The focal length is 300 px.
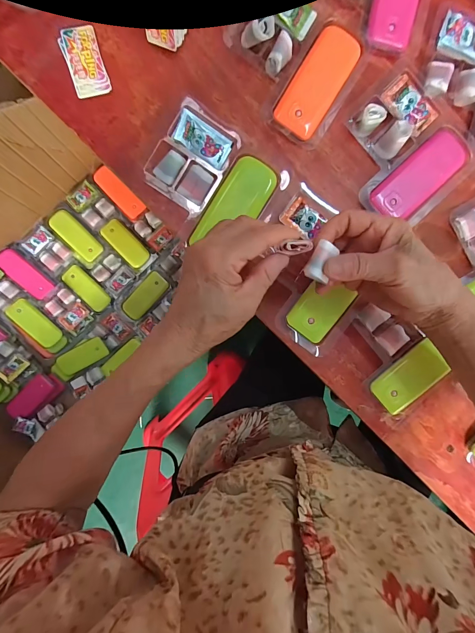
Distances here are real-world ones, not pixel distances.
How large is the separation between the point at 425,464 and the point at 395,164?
0.323 metres

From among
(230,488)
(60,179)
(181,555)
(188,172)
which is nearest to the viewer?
(181,555)

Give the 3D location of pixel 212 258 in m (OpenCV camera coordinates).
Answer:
(-0.017, -0.039, 0.204)

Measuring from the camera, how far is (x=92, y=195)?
587mm

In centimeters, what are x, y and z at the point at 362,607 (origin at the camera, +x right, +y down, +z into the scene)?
(6.7, 15.6, 16.3)

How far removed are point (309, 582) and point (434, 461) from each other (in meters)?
0.240

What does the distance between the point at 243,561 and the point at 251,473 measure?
68 mm

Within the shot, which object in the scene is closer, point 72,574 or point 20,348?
point 72,574

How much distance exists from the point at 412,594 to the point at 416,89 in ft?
1.357

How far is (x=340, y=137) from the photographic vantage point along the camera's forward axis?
313mm

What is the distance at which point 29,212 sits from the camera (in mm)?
571

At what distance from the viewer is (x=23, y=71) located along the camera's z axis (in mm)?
284

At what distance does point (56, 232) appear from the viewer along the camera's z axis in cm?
58.9

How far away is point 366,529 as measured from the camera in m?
0.218

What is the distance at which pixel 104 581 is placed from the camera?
7.26 inches

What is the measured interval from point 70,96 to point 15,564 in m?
0.369

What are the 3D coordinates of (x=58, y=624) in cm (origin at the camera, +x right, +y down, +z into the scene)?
(-9.4, 16.2, 15.9)

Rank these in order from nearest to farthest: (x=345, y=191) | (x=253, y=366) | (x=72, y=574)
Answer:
1. (x=72, y=574)
2. (x=345, y=191)
3. (x=253, y=366)

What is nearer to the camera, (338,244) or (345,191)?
(338,244)

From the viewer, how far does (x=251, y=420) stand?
0.401m

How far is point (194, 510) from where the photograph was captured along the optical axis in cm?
22.9

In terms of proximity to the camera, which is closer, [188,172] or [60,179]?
[188,172]

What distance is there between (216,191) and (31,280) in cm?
48.9
